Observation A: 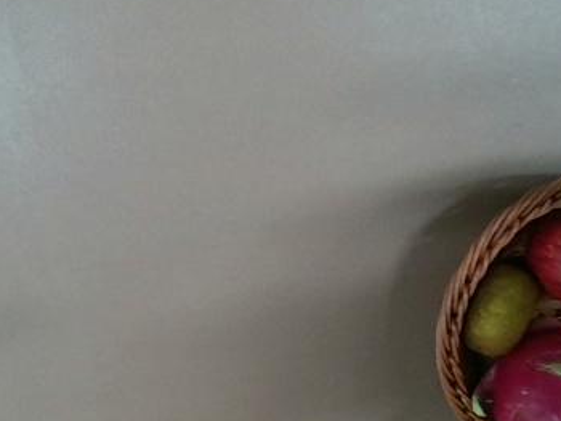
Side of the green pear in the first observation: right.
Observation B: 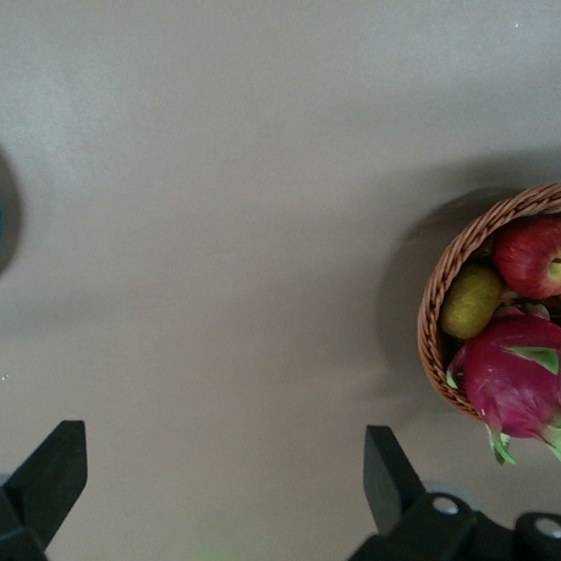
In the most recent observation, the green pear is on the right.
